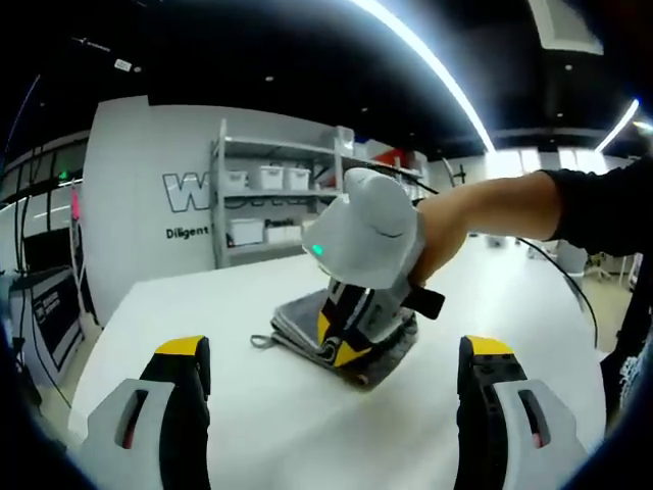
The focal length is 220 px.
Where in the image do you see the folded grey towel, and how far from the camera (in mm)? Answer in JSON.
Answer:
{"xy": [298, 324], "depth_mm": 285}

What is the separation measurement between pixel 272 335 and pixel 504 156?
21.665 feet

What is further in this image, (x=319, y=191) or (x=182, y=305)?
(x=319, y=191)

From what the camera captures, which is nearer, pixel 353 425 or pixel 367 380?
pixel 353 425

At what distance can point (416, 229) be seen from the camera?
14.6cm

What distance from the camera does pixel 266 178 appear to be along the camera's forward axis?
2.068m

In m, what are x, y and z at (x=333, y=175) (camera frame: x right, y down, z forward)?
(0.048, -1.142, 3.431)

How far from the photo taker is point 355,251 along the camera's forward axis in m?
0.130

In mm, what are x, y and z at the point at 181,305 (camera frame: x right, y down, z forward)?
(-388, 159, 450)

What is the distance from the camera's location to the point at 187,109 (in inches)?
74.04

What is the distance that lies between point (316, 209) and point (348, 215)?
3240mm

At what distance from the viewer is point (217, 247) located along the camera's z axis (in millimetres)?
2245

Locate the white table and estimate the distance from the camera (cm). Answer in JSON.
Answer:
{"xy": [173, 306], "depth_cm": 43.7}

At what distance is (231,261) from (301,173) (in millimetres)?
1351

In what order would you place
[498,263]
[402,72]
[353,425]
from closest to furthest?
[353,425], [498,263], [402,72]

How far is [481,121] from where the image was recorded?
8.902 ft

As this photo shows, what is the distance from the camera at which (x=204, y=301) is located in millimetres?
488

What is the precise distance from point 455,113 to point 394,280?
4.377 m

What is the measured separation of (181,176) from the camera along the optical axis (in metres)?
1.991
